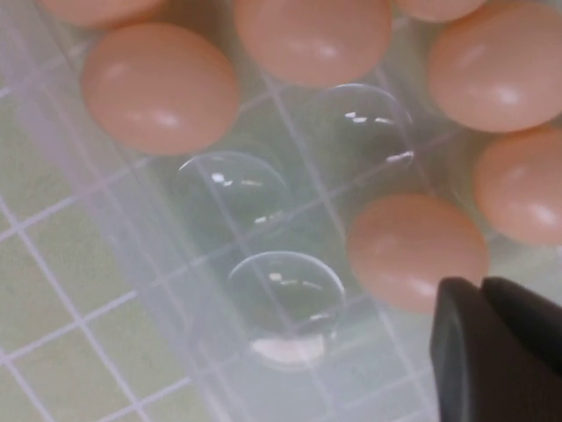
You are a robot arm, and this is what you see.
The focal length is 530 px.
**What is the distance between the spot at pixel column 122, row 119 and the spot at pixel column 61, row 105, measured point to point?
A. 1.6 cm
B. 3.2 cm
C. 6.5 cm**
C. 6.5 cm

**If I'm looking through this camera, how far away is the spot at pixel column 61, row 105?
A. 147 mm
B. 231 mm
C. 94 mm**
B. 231 mm

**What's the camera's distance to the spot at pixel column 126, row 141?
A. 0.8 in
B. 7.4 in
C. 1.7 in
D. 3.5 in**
B. 7.4 in

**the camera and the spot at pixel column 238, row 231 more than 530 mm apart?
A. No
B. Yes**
A. No

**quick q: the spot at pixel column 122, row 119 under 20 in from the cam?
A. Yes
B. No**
A. Yes

